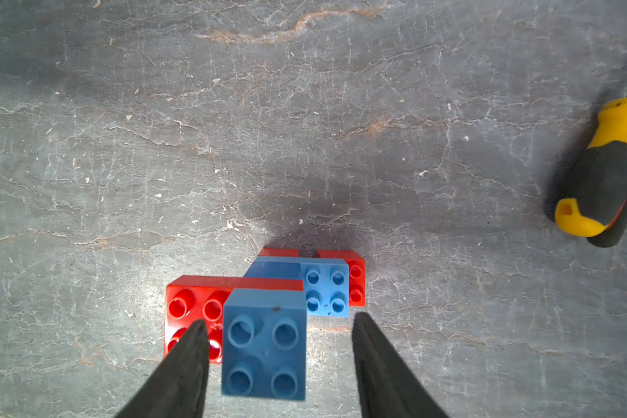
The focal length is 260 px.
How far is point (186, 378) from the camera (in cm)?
8.2
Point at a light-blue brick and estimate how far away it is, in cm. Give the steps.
Location: (264, 357)
Edge pixels: (223, 343), (306, 345)
Span in the image = sqrt((306 - 223)^2 + (345 - 343)^2) = 83 px
Actual span: about 3.0 cm
Distance from the camera = focal length * actual span / span in the image = 260 * 3.0 / 83 = 9.4 cm
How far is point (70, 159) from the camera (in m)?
0.249
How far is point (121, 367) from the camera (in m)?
0.235
